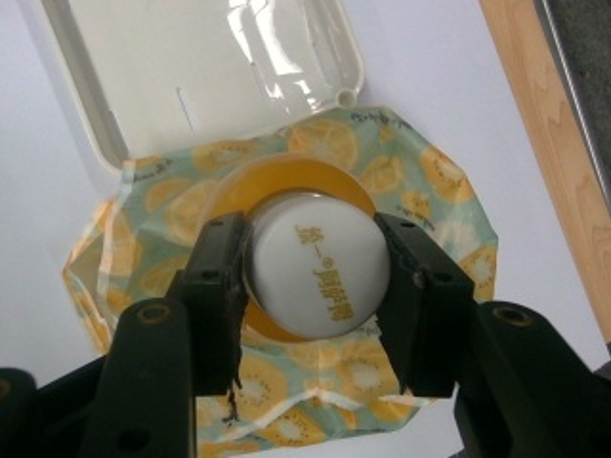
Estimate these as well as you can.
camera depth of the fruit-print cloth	27.4cm
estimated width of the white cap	3.1cm
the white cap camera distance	9.1cm
